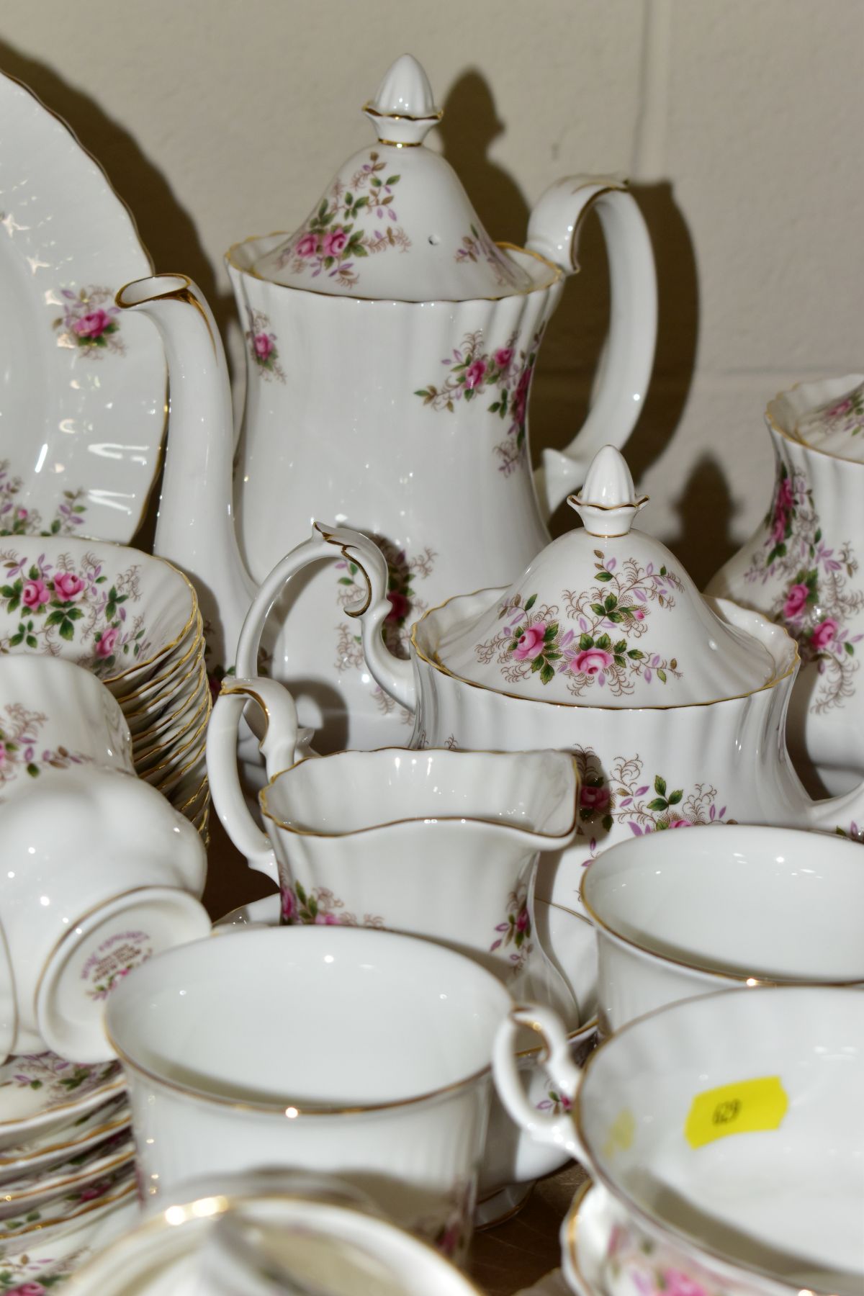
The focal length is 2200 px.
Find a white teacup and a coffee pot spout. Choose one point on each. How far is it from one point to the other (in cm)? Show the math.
White teacup: pixel (315, 1067), depth ≈ 53.1 cm
Coffee pot spout: pixel (199, 458), depth ≈ 68.1 cm
Offset across the image ≈ 16.6 cm
Depth offset = 68.1 - 53.1 = 15.0 cm
Distance = √(offset across the image² + depth offset²) = √(16.6² + 15.0²) = 22.4 cm
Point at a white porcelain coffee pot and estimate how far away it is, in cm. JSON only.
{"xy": [387, 402], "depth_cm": 67.3}
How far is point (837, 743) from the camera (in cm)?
68.6
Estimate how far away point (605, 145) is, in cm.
87.2
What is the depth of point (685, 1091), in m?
0.491
